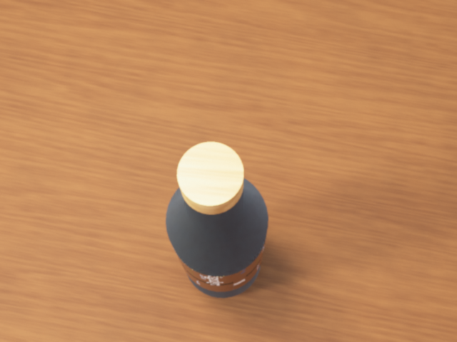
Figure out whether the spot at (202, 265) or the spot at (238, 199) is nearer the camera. The spot at (238, 199)
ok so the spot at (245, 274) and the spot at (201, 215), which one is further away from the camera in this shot The spot at (245, 274)
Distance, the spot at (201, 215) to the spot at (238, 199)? 0.021 m
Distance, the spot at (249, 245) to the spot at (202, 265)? 0.029 m
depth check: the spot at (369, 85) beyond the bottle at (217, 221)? Yes
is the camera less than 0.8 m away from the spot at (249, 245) Yes
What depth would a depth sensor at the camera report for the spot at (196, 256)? 0.375 m
